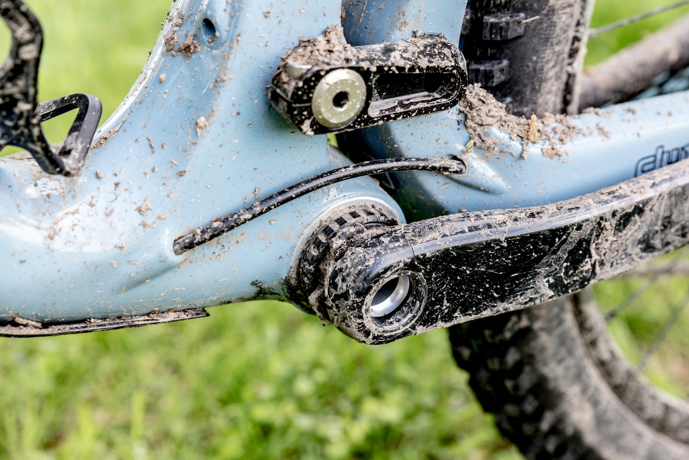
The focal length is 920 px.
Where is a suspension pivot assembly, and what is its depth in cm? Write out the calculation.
Pixel: (366, 82)
Endpoints: (269, 91), (465, 72)
Apparent size = sqrt((465 - 269)^2 + (91 - 72)^2) = 197 px
Physical size ≈ 8.1 cm
Distance = focal length * physical size / apparent size = 920 * 8.1 / 197 = 37.8 cm
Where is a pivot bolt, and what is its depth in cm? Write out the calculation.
Pixel: (338, 98)
Endpoints: (321, 124), (355, 72)
Apparent size = sqrt((355 - 321)^2 + (124 - 72)^2) = 62 px
Physical size ≈ 2.5 cm
Distance = focal length * physical size / apparent size = 920 * 2.5 / 62 = 37.1 cm
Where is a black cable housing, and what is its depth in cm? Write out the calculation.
Pixel: (307, 189)
Endpoints: (175, 240), (460, 160)
Apparent size = sqrt((460 - 175)^2 + (240 - 160)^2) = 296 px
Physical size ≈ 12.8 cm
Distance = focal length * physical size / apparent size = 920 * 12.8 / 296 = 39.8 cm
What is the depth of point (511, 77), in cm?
45.1
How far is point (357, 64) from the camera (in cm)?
36.9
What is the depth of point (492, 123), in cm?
43.8
